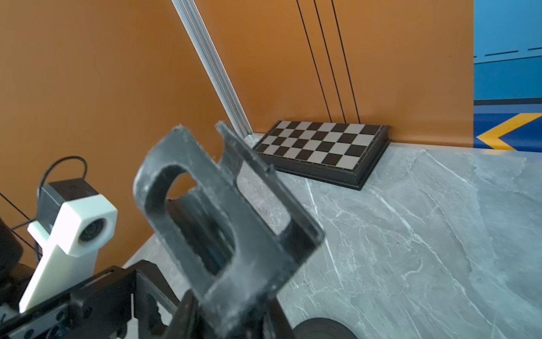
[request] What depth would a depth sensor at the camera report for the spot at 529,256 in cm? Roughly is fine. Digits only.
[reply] 38
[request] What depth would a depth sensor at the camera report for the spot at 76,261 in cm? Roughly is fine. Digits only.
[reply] 17
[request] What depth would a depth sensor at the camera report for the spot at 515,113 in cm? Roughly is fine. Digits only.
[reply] 49
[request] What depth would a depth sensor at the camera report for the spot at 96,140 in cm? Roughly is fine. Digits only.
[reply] 58
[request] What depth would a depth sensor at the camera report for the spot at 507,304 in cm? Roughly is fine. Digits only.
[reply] 35
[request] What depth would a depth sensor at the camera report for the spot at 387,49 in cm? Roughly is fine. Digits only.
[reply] 52
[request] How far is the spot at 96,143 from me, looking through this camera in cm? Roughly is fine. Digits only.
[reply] 58
